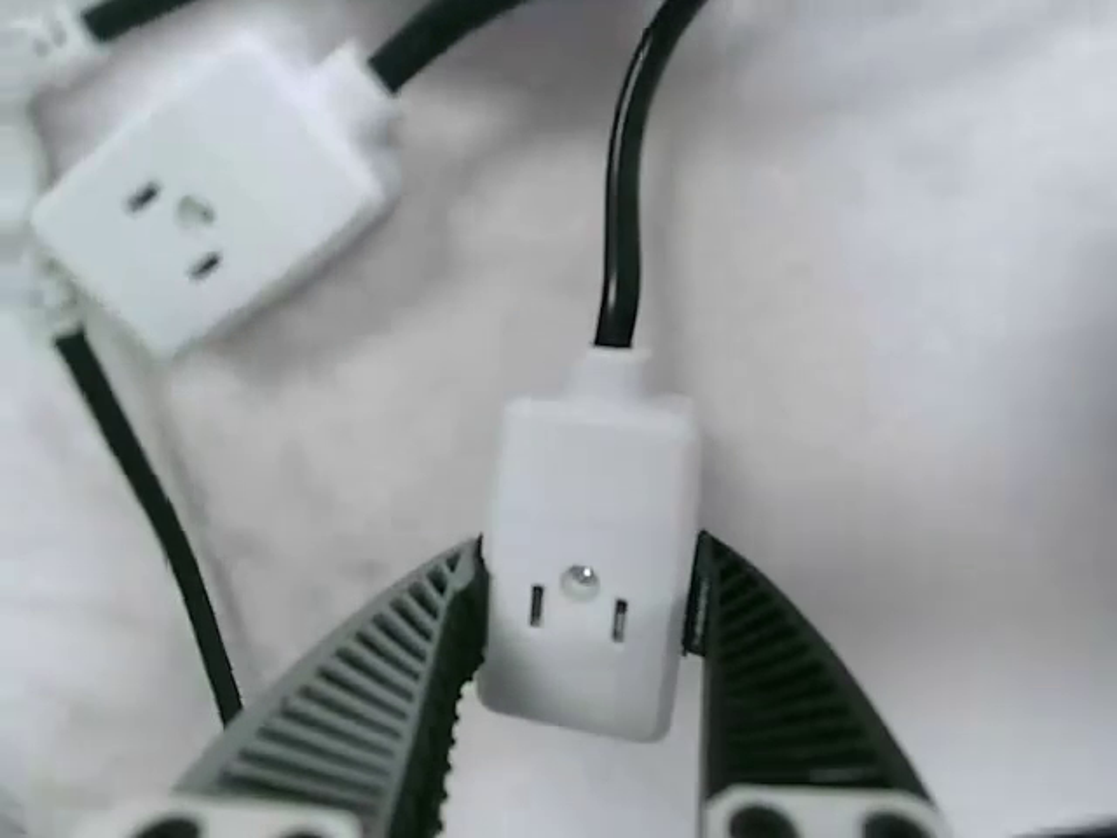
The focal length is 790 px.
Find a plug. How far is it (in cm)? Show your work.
Position in the image: (590, 533)
Edges: (564, 724), (616, 349)
Size in the image = sqrt((616 - 564)^2 + (724 - 349)^2) = 379 px
Actual size: about 5.5 cm
Distance = focal length * actual size / size in the image = 790 * 5.5 / 379 = 11.5 cm
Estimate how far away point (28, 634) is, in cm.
16.8
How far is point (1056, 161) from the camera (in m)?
0.125
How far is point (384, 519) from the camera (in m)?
0.155
